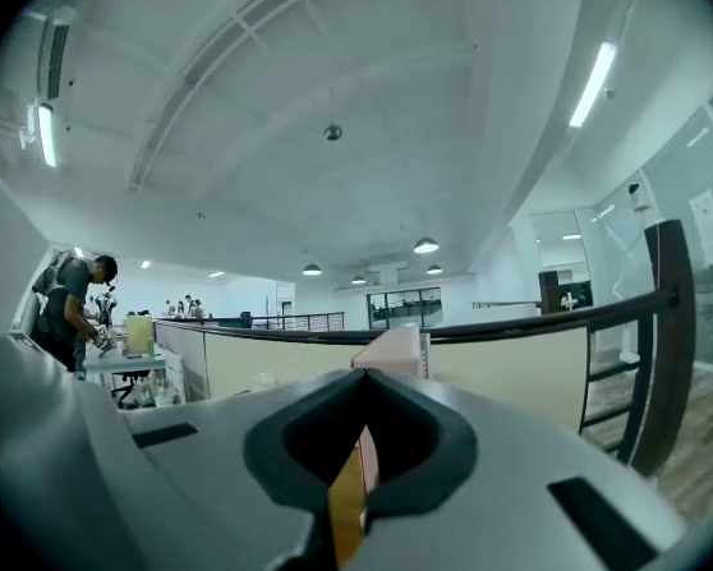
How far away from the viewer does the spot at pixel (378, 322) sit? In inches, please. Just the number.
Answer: 256
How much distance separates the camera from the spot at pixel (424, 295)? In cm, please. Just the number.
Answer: 603
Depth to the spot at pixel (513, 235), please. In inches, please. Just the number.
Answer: 97
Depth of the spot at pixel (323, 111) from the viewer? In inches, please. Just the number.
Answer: 76
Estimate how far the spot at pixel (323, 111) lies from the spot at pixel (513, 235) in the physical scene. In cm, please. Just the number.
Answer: 330
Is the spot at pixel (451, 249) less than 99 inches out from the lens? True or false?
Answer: false
